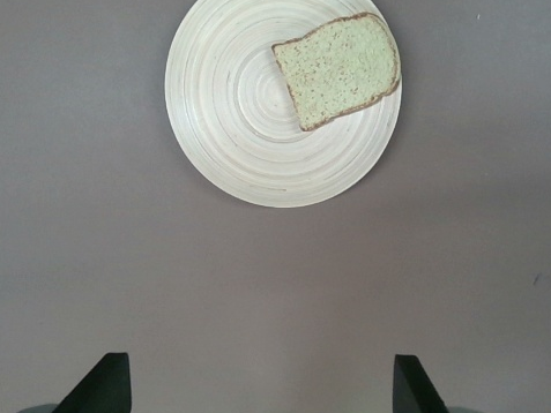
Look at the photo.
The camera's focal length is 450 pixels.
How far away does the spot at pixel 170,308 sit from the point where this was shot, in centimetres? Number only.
68.9

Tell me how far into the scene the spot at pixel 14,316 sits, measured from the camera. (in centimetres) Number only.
71.2

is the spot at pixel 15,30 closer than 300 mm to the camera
no

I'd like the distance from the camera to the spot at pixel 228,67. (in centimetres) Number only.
59.2

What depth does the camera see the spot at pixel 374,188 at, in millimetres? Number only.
627

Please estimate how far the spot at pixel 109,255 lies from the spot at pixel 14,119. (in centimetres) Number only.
23.2

